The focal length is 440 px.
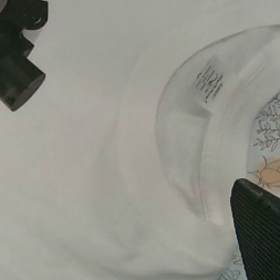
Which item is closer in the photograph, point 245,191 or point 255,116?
point 245,191

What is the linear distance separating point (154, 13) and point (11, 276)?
0.21 metres

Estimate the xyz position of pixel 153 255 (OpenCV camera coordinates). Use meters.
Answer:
(0.008, 0.073, 0.275)

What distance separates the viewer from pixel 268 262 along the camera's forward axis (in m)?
0.12

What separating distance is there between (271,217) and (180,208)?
0.17m

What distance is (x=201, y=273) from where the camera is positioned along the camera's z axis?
0.879 ft

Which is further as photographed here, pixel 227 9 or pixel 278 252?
pixel 227 9

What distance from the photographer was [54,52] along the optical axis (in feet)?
1.05

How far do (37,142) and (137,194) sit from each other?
0.08 metres

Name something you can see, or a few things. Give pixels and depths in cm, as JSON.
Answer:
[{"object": "collar", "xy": [198, 119], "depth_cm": 29.2}]

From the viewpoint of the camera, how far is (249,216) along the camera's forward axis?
133mm

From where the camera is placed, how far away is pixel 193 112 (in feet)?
0.96

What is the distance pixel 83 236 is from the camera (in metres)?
0.28

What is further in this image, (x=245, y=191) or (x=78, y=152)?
(x=78, y=152)

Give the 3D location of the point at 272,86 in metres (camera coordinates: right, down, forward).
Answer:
(0.086, -0.035, 0.290)

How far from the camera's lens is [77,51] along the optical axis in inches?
12.54

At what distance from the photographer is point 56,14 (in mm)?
329

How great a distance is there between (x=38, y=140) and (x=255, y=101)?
5.92 inches
